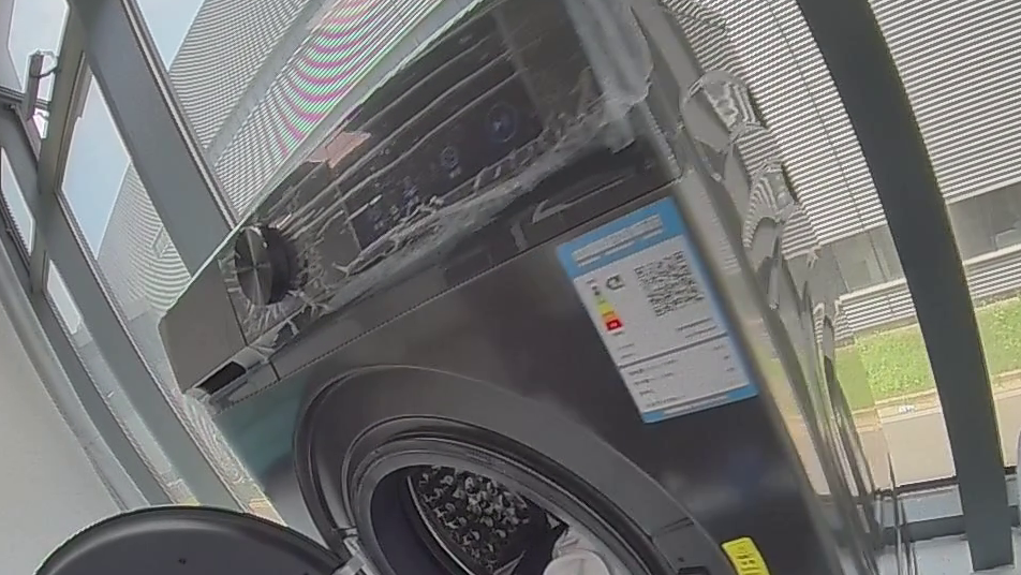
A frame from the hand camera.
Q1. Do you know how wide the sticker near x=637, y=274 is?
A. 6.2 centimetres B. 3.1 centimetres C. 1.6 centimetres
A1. A. 6.2 centimetres

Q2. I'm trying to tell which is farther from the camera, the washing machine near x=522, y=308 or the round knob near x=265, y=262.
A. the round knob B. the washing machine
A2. A. the round knob

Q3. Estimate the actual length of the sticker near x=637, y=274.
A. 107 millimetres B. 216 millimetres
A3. A. 107 millimetres

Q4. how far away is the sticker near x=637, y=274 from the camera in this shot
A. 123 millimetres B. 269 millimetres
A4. B. 269 millimetres

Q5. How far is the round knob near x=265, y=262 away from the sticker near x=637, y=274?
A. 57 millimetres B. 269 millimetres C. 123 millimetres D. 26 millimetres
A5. B. 269 millimetres

